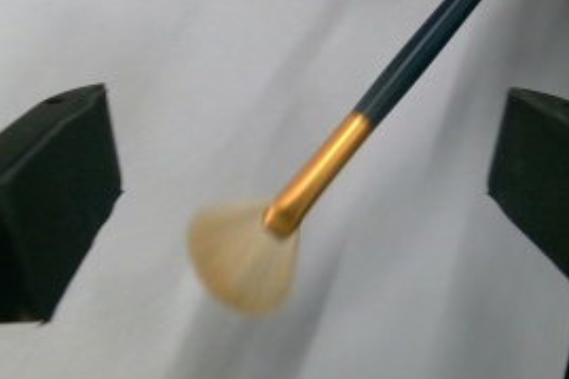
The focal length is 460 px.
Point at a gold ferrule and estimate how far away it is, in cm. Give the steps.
Pixel: (292, 202)
Endpoints: (273, 229), (361, 115)
Apparent size = sqrt((361 - 273)^2 + (229 - 115)^2) = 144 px
Physical size ≈ 3.5 cm
Distance from the camera = focal length * physical size / apparent size = 460 * 3.5 / 144 = 11.2 cm
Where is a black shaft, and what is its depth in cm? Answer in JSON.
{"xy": [415, 58], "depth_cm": 11.5}
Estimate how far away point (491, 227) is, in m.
0.17
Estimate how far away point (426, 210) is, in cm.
17.2
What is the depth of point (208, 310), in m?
0.16
